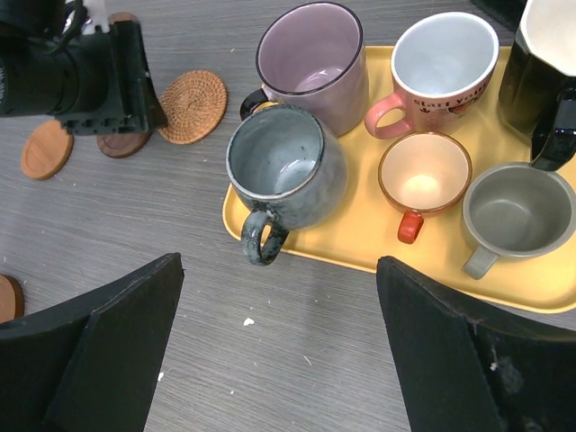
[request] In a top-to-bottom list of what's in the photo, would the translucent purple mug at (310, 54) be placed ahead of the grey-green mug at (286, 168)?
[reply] Yes.
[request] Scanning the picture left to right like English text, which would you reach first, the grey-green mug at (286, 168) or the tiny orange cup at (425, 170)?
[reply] The grey-green mug.
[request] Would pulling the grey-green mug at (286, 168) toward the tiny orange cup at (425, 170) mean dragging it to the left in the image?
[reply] No.
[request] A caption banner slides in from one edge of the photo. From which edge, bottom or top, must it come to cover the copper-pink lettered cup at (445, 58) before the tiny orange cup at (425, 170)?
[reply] Top.
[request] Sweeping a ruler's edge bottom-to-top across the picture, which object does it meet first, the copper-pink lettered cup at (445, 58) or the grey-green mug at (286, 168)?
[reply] The grey-green mug.
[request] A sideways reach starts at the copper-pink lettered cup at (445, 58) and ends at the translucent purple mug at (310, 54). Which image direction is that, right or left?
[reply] Left.
